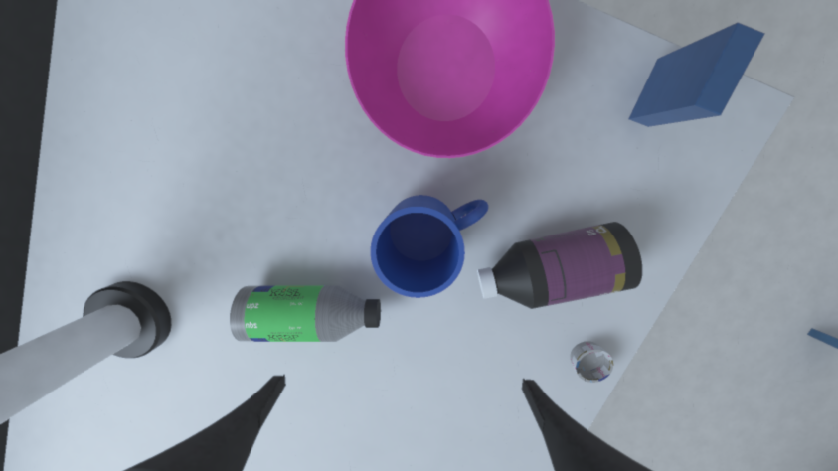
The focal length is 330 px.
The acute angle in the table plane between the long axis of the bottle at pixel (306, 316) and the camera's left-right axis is 1 deg.
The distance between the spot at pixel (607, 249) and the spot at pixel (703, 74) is 15 cm.
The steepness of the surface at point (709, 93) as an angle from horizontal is 1 deg.
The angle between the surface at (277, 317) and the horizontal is 18 deg.
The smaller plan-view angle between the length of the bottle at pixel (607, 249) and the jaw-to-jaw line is 15 deg.
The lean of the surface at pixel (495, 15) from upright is 43 deg.
